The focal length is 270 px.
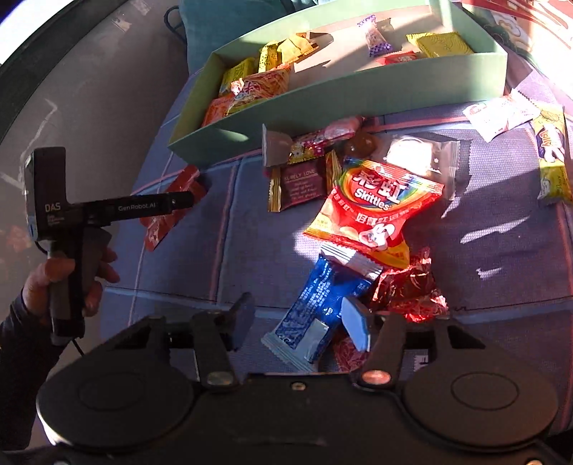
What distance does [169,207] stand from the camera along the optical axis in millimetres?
242

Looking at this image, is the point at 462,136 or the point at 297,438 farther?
the point at 462,136

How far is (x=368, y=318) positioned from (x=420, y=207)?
0.101 m

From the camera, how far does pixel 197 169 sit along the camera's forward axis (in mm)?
313

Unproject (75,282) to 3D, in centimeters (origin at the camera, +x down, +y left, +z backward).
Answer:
(4.3, 20.1, -17.6)

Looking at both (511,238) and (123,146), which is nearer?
(511,238)

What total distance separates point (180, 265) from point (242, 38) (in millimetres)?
373

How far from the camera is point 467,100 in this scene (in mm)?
195

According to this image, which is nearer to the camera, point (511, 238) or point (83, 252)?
point (511, 238)

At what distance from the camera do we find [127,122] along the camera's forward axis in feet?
2.862

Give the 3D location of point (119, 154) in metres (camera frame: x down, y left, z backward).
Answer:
(-0.321, 0.706, -0.852)

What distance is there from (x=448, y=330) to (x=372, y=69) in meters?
0.203

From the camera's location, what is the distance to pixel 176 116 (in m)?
0.450

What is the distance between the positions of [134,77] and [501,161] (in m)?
1.310

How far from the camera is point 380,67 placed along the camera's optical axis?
182mm

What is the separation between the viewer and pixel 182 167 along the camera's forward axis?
0.348 m

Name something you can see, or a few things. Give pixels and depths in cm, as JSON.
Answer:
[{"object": "crinkled red foil wrapper", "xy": [412, 290], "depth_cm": 15.3}, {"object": "blue wrapper", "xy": [319, 308], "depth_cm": 18.0}]

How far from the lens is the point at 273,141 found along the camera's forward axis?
0.789 feet
